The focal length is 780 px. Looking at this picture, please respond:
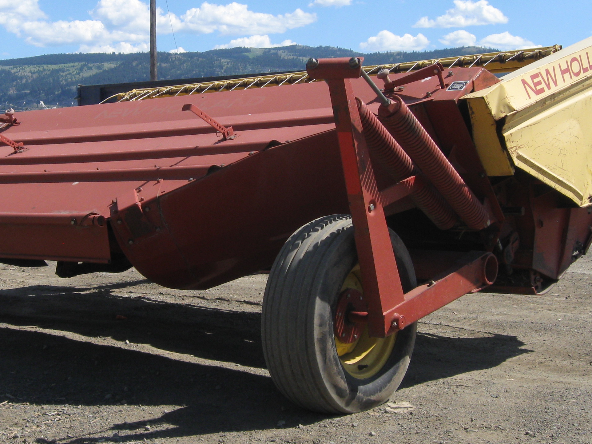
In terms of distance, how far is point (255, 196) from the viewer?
152 inches

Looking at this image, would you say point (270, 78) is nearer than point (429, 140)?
No

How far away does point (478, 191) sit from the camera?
4236 mm

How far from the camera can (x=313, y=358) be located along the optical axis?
3.25 m

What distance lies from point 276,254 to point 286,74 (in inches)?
76.4

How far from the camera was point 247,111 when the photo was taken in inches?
175

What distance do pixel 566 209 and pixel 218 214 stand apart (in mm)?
2333

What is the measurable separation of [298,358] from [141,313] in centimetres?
295

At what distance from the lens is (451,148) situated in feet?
13.4

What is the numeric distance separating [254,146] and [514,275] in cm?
191

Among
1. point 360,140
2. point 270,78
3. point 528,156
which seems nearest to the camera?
point 360,140

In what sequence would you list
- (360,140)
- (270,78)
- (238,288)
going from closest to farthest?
(360,140), (270,78), (238,288)

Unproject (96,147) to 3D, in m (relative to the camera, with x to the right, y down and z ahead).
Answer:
(-1.20, -0.44, 4.57)

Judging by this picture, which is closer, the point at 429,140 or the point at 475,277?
the point at 429,140

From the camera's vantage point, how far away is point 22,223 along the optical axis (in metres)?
4.11

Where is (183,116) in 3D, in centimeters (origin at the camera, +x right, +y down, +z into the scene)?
(-67, -63, 460)

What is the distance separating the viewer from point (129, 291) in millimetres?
6949

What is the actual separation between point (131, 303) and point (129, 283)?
99cm

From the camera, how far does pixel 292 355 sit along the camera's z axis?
326 centimetres

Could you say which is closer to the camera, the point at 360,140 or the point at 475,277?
the point at 360,140

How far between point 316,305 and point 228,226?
876 mm

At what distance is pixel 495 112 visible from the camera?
12.5ft

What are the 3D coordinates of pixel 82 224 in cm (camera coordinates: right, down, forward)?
(-106, 1, 381)
